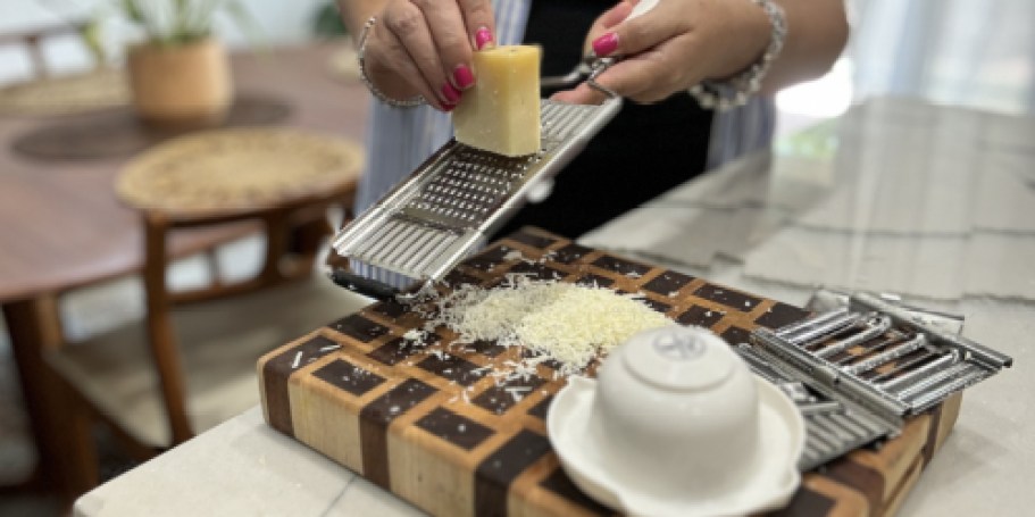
Tell me how wide the block of cheese at (502, 102) is. Roughly is fine. Answer: 45 mm.
How far apart, point to point, are the white ceramic bowl at (676, 413) and the stainless steel grater at (460, 202)? Roughly is fine. Answer: 246 mm.
How far off is the pile of grated cheese at (545, 318) from whoever took this picture? Roughly is fine. Answer: 739 mm.
So how long's the block of cheese at (502, 102)? Roughly is fine. Answer: 63 mm.
